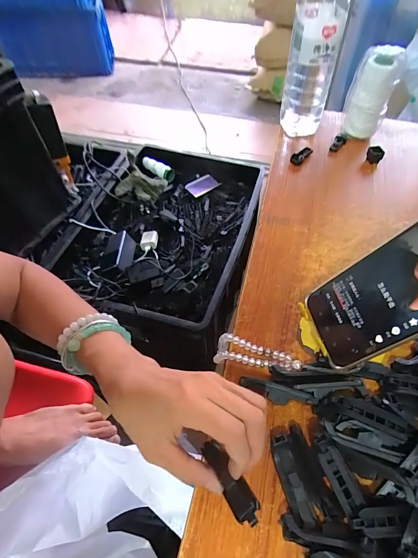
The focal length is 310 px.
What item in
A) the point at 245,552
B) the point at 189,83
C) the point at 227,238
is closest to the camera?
the point at 245,552

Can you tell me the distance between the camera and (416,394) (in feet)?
0.856

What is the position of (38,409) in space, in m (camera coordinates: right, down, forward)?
(-0.250, 0.199, 0.469)

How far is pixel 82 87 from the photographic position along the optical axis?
81.45 inches

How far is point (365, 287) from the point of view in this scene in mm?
259

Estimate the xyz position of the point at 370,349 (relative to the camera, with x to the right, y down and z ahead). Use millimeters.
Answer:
(137, 61, 246)

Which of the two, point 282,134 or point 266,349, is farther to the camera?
point 282,134

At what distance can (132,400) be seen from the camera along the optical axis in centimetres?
22.5

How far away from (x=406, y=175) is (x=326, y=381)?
411 millimetres

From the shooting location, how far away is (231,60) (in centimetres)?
223.6

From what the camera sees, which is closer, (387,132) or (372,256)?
(372,256)

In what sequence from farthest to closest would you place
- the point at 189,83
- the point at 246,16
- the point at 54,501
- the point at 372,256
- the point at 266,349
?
the point at 246,16 > the point at 189,83 > the point at 54,501 > the point at 266,349 > the point at 372,256

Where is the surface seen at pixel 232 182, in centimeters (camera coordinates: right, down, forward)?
(8.1, -28.5, 102.3)

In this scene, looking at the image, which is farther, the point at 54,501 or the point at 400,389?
the point at 54,501

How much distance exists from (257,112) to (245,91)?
12.1 centimetres

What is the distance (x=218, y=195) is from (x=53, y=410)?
2.467 ft

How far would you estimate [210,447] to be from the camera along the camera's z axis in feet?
0.781

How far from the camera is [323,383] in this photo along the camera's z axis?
0.271m

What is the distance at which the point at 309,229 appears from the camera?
0.428 metres

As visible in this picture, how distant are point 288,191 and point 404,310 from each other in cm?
28.5

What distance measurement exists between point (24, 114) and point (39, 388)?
0.560 meters

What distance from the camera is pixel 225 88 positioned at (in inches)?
85.68

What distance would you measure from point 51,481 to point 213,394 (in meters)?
0.275
